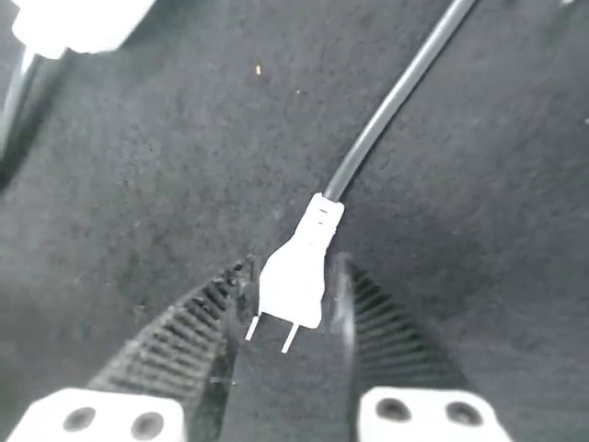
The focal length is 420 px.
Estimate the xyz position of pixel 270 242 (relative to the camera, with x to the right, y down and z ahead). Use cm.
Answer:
(-0.6, 0.9, 13.1)

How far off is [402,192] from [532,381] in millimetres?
82

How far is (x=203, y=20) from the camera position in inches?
4.34

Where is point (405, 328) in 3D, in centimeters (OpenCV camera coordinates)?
(2.7, 2.7, 9.8)

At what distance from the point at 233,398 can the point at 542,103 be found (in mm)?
138

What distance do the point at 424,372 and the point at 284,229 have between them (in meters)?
0.059

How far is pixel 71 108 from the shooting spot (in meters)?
0.122

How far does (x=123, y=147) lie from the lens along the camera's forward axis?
0.408 feet

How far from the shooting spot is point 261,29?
11.0cm

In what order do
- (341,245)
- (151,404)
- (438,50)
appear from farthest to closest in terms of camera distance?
(341,245)
(438,50)
(151,404)

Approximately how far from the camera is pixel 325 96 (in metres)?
0.114

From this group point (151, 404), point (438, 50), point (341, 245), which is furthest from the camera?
point (341, 245)

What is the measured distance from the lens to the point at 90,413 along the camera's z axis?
0.247 ft

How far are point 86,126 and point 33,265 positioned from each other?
0.054m

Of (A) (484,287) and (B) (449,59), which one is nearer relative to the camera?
(B) (449,59)

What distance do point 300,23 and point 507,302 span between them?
0.339 feet

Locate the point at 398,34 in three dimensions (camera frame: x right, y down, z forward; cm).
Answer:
(2.8, -4.6, 10.7)

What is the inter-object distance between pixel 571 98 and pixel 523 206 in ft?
0.101

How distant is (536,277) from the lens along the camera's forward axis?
0.418 ft

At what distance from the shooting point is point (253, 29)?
110 mm

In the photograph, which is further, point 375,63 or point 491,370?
point 491,370

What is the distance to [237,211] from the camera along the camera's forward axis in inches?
5.05

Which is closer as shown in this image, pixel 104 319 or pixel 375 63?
pixel 375 63
